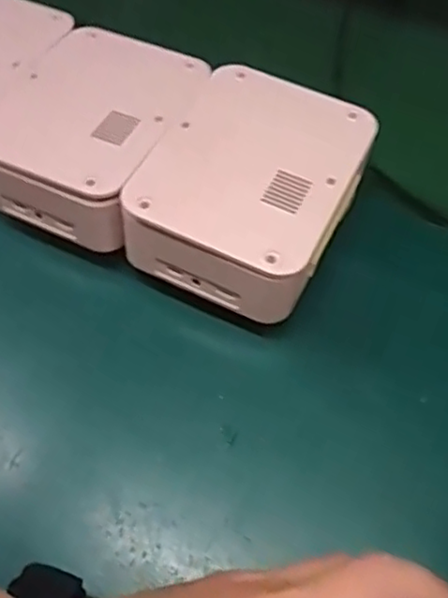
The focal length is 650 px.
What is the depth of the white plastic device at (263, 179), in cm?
34.8
